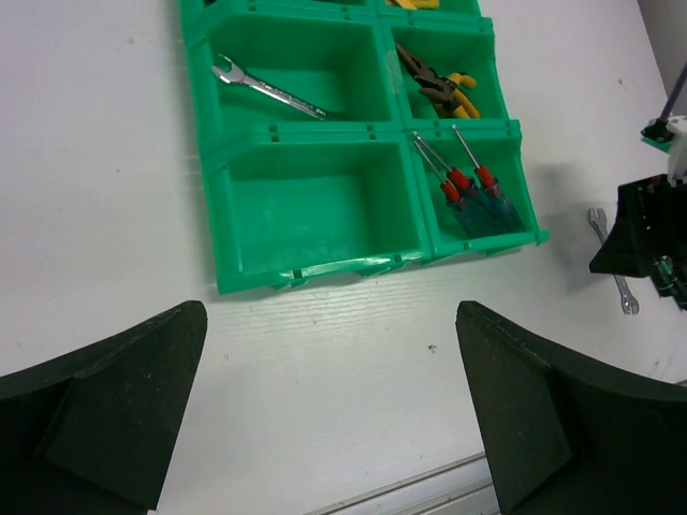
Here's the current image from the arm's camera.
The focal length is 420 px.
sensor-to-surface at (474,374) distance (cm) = 13.0
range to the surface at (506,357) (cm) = 10.5
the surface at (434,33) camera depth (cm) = 42.6
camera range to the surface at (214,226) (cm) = 35.1
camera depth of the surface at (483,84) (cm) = 49.5
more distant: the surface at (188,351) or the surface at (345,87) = surface at (345,87)
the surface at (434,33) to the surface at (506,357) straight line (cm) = 41.6
